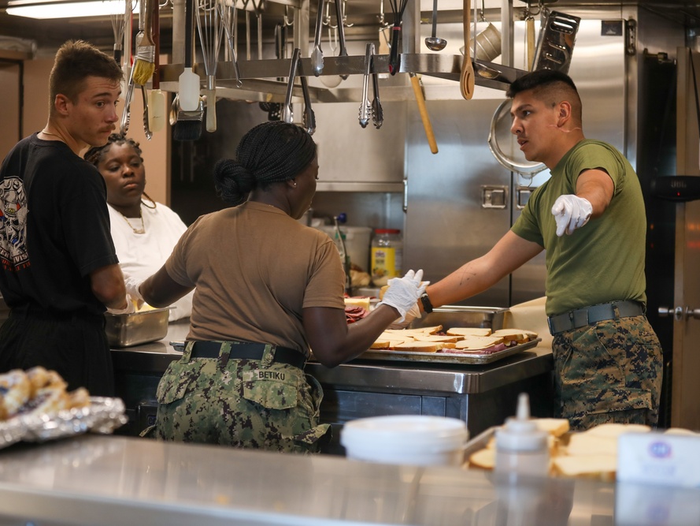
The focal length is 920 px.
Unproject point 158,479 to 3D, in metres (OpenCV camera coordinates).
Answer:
(-0.28, 0.31, 1.33)

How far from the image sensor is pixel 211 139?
225 inches

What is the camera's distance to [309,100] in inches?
119

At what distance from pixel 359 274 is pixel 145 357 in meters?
2.30

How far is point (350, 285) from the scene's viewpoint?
16.4 feet

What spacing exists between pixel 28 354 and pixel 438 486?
5.37ft

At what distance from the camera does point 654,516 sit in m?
1.17

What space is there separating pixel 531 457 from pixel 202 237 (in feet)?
4.23

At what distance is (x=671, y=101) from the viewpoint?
4.62 metres

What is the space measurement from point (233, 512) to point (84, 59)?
1.82 m

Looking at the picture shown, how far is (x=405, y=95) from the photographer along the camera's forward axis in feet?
10.7

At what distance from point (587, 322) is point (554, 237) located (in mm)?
309

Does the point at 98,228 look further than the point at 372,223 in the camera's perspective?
No

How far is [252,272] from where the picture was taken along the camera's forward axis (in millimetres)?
2304

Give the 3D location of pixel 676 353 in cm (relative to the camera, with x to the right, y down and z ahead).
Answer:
(156, 43, 438)

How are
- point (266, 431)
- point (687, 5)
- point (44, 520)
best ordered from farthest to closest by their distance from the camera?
point (687, 5) → point (266, 431) → point (44, 520)

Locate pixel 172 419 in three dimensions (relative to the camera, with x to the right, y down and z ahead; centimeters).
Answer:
(-46, 41, 238)

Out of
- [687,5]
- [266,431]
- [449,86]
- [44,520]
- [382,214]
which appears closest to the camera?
[44,520]

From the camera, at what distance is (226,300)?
2.35 m

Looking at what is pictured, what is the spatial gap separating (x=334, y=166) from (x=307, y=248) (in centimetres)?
293

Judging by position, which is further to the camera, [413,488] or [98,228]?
[98,228]

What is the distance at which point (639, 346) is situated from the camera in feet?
9.38

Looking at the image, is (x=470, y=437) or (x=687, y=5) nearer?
(x=470, y=437)
